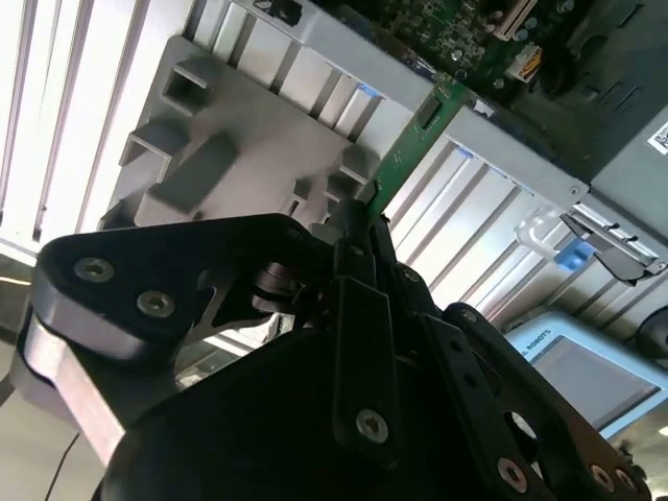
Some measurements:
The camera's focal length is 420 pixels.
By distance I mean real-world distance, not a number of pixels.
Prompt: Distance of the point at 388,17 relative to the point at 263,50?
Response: It comes to 10.4 cm.

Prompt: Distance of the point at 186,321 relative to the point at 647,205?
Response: It comes to 23.8 cm.

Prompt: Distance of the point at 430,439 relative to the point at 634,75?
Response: It comes to 23.8 cm.

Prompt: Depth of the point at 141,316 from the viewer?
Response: Around 7.1 cm.

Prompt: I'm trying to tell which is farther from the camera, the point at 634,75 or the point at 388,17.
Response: It would be the point at 388,17.

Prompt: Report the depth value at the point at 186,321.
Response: 7.4 cm or so.

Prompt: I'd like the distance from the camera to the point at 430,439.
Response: Around 7.7 cm.

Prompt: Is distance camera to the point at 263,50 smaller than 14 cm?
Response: no

